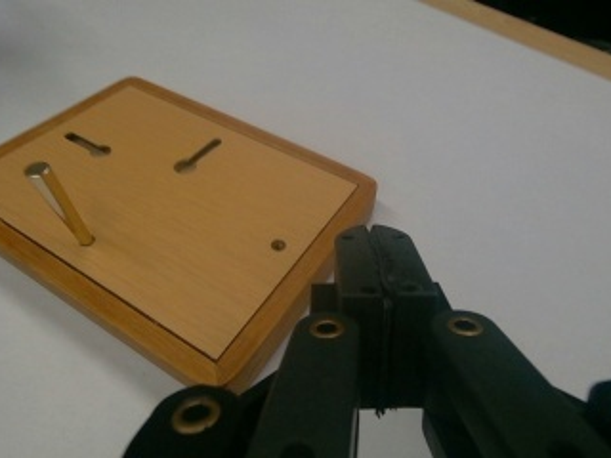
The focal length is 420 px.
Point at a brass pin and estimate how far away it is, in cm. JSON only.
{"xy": [62, 203], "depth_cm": 15.6}
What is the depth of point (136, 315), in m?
0.152
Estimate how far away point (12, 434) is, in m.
0.143
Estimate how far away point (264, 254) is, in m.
0.172
